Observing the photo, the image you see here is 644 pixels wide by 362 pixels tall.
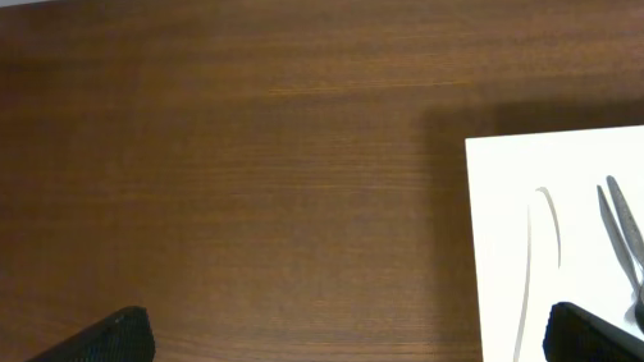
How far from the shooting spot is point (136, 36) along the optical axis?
1.646 feet

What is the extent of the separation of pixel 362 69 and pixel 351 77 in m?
0.01

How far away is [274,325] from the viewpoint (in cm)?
40.5

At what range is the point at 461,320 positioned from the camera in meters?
0.36

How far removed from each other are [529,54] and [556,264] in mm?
197

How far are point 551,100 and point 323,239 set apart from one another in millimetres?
252

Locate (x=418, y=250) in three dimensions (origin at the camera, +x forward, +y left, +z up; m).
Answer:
(0.381, -0.089, -0.064)

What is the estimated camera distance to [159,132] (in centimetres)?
47.3

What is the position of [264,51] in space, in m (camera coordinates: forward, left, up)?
(0.455, 0.062, 0.140)

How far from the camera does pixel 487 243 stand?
323mm

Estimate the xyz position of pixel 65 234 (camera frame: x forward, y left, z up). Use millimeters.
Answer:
(484, 285, -60)

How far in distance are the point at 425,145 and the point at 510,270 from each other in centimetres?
13.7

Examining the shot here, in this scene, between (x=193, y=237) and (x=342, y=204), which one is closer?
(x=342, y=204)

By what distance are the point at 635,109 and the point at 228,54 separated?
40.7 cm

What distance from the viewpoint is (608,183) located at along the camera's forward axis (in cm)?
34.3

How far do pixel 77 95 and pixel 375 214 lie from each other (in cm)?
38.3

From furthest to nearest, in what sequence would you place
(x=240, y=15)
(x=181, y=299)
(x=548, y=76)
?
(x=240, y=15), (x=181, y=299), (x=548, y=76)

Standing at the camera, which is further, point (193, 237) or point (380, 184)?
point (193, 237)

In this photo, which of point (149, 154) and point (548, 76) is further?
point (149, 154)

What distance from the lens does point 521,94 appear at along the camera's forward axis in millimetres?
378

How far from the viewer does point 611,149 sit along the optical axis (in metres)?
0.31

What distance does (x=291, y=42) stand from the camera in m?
0.45

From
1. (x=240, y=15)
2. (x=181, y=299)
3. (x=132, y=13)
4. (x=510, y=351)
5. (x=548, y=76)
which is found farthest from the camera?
(x=132, y=13)
